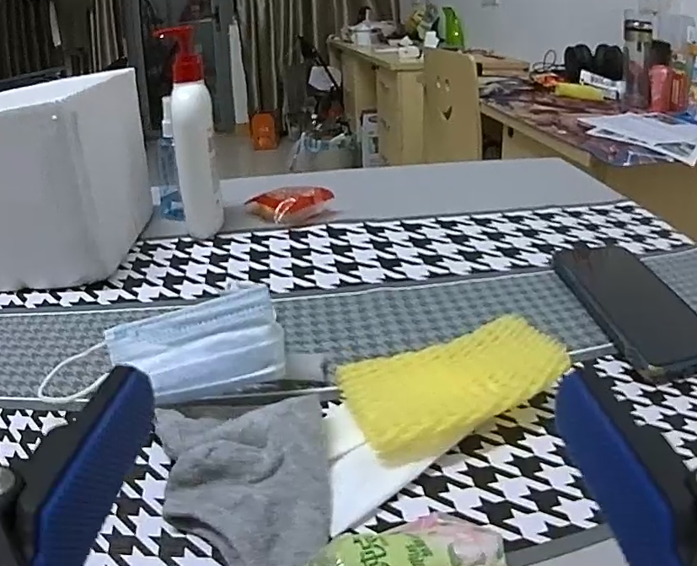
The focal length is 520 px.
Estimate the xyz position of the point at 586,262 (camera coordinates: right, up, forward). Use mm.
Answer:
(190, 13, 384)

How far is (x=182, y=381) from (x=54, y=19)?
353.7cm

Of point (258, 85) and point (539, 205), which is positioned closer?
point (539, 205)

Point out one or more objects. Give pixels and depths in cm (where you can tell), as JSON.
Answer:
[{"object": "blue face mask", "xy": [206, 339], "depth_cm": 26.1}, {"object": "yellow foam net sleeve", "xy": [450, 381]}, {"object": "red snack packet", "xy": [290, 203], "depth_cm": 49.1}, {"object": "white sheet", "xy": [361, 474], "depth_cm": 22.9}, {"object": "white pump bottle", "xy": [195, 150], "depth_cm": 43.5}, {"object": "cluttered desk", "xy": [673, 158], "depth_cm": 68.8}]

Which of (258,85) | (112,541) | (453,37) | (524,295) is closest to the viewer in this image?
(112,541)

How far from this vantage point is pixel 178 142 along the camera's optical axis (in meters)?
0.431

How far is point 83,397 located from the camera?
285mm

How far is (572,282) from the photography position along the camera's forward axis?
367 millimetres

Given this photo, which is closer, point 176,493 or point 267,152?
point 176,493

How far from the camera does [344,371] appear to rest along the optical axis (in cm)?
27.4

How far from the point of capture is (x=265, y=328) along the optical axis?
267 millimetres

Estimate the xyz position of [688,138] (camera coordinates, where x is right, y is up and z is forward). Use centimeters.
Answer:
(63.5, 25.2, 78.5)

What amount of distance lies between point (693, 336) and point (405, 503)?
0.220 meters

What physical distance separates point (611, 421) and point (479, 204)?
468mm

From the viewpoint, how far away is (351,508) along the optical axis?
216 millimetres

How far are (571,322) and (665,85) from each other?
97.7 cm

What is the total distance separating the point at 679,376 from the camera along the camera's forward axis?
272 mm

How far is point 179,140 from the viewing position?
0.428 meters
